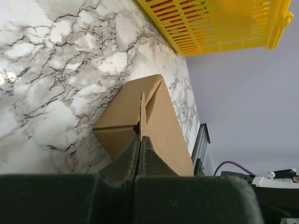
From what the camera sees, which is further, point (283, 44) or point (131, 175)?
point (283, 44)

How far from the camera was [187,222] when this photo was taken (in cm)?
2.9

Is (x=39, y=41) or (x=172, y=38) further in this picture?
(x=172, y=38)

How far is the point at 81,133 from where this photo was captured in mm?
180

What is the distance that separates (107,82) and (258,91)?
0.595 metres

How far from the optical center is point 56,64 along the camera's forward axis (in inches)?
6.51

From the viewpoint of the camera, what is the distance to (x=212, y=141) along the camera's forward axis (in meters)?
0.777

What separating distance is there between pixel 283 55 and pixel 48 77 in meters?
0.670

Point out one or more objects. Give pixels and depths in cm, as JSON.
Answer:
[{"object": "paper box", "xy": [161, 121], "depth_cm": 20.6}]

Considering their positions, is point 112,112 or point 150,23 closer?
point 112,112

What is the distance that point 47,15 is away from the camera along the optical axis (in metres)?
0.165

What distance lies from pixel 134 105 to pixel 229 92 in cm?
57.8

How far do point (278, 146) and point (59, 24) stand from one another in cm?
78.8

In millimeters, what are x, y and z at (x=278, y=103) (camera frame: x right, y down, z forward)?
(432, -28, 643)

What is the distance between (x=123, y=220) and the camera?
0.063 meters

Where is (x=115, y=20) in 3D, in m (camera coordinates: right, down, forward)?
(-0.046, -0.127, 0.270)

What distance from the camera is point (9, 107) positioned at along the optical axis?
0.413 feet

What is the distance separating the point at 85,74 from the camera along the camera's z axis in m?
0.197
